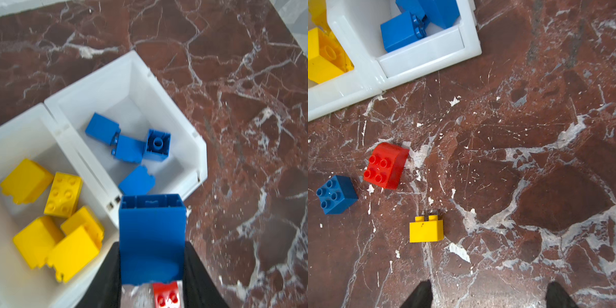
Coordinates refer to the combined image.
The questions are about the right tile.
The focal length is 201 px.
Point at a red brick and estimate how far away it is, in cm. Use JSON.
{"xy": [386, 166], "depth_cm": 21.9}
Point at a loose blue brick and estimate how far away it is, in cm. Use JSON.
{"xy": [337, 194], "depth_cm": 23.1}
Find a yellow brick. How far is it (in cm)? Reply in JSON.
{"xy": [425, 228], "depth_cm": 20.7}
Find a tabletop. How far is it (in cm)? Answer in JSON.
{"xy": [609, 182], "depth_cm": 18.7}
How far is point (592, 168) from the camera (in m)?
0.192
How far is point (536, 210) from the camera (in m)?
0.199
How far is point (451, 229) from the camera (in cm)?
21.6
